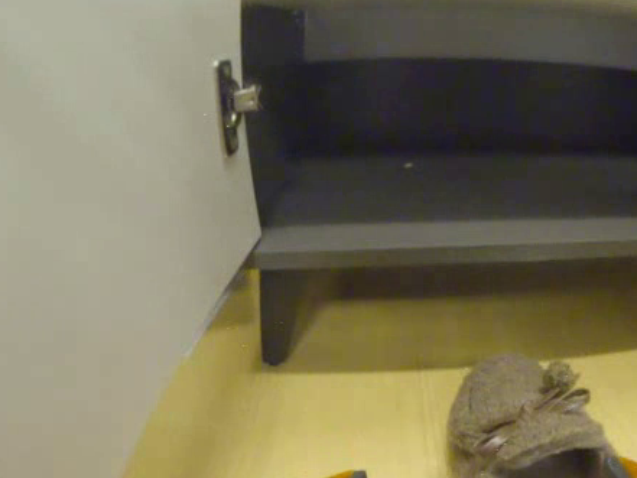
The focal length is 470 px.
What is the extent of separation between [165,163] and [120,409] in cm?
12.7

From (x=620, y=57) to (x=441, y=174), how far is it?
12.72 inches

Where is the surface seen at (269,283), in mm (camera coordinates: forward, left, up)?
(363, 40, -39)

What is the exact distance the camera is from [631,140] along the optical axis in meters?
0.497

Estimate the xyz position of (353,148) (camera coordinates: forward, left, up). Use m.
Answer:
(0.549, -0.038, 0.124)

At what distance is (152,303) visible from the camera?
20.6 cm

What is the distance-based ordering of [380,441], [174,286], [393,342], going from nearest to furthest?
[174,286], [380,441], [393,342]

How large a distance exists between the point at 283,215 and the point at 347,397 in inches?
6.56

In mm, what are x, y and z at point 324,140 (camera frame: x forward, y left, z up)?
(572, -3, 138)

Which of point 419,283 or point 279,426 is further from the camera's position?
point 419,283

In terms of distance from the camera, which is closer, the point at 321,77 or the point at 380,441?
the point at 380,441

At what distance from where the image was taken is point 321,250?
1.027 ft

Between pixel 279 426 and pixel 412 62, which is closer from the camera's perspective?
pixel 279 426

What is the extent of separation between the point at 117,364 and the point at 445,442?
214 mm

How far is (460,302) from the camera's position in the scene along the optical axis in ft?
1.370

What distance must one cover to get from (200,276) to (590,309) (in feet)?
1.127

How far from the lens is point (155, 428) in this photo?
12.66 inches

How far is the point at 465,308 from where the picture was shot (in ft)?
1.342

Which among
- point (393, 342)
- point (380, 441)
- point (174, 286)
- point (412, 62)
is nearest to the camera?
point (174, 286)

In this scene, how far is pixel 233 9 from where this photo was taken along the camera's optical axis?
26.9cm

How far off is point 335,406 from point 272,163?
0.233 m

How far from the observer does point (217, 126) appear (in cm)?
27.2

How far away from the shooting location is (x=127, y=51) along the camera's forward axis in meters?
0.176
